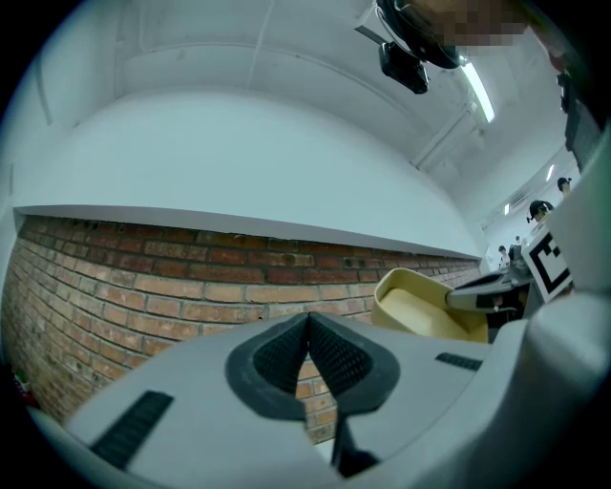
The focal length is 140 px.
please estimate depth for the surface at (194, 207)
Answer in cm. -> 29.5 cm
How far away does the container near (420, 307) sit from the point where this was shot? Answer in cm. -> 18.6 cm
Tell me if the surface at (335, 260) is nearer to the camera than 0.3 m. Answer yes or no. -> no
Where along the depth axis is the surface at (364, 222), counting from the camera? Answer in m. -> 0.494 m
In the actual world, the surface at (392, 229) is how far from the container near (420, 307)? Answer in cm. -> 43.6 cm
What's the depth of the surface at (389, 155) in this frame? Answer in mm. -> 1201 mm
